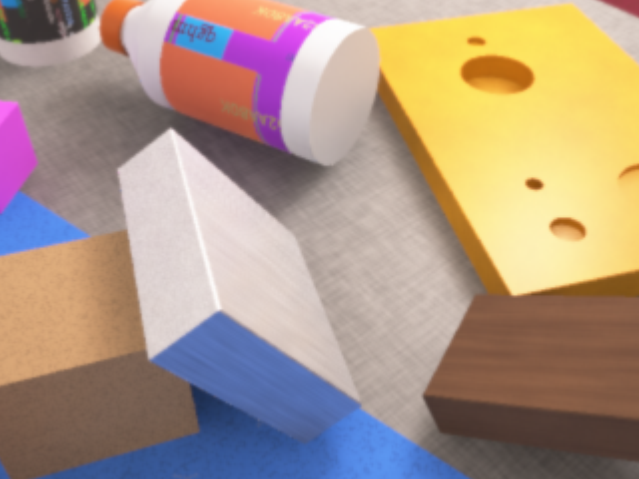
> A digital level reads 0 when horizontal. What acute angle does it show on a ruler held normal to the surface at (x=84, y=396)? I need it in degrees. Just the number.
0
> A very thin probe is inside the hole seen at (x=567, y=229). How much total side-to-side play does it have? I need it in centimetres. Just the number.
1.5
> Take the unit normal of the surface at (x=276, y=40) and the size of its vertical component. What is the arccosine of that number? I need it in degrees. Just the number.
27
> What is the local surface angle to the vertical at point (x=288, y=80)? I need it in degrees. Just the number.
36
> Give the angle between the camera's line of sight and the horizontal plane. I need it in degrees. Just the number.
44
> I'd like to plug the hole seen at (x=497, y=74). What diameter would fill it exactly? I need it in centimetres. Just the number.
4.0
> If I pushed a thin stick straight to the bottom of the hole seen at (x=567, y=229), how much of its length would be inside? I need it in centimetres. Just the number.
0.5
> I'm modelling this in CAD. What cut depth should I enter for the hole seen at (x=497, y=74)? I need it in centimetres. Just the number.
1.4
